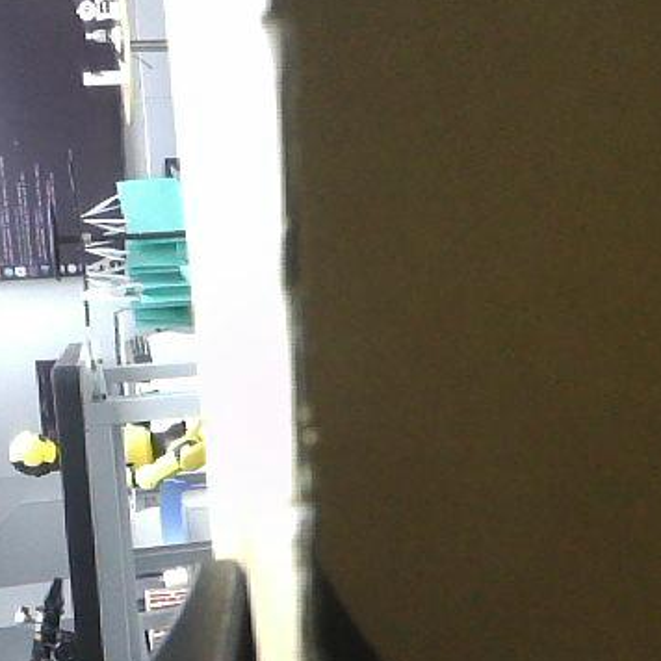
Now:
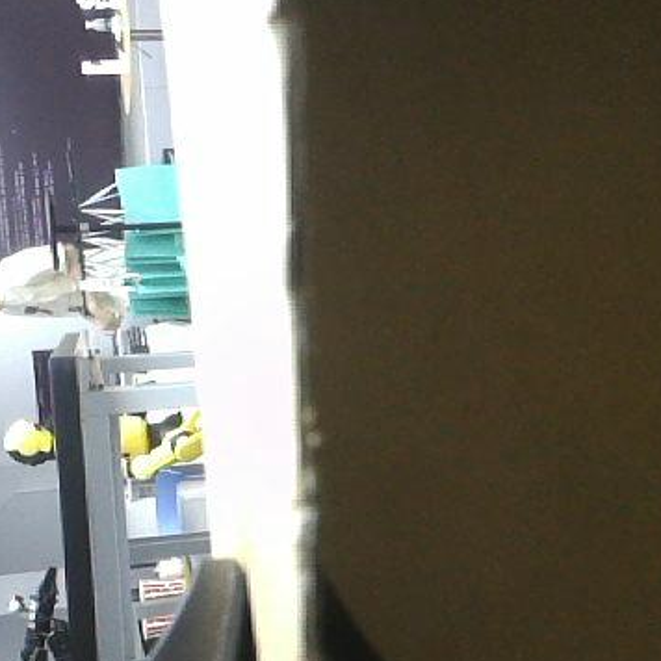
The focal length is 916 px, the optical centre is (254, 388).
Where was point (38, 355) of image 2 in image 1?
[41, 365]
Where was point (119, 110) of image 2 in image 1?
[120, 121]
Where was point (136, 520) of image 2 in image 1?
[141, 530]
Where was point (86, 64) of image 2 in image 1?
[87, 75]
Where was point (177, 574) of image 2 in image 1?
[183, 584]
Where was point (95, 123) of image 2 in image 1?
[97, 134]
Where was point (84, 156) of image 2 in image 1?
[86, 167]
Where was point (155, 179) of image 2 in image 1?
[156, 191]
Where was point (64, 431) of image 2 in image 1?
[68, 441]
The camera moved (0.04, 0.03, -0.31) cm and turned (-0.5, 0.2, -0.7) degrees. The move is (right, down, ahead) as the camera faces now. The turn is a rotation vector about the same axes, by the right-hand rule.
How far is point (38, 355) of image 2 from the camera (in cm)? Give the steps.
Same point in image 1: (41, 365)
Lens distortion: small
Without the rotation = (41, 365) rotated by (0.5, -0.2, 0.7) degrees = (38, 354)
Parallax in y = 354 - 355 = -1 px, too small to triangulate
Estimated depth ≈ 444.3 cm
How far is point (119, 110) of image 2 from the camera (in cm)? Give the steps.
Same point in image 1: (120, 121)
Lens distortion: small
Without the rotation = (120, 121) rotated by (0.5, -0.2, 0.7) degrees = (120, 111)
Parallax in x = 120 - 119 = 1 px, too small to triangulate
Estimated depth ≈ 430.8 cm
